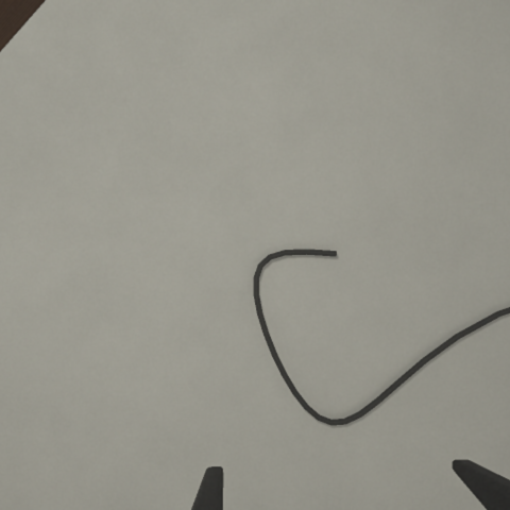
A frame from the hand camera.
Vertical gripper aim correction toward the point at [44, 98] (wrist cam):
up
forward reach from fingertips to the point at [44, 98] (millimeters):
248
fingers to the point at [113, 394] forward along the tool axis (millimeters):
242
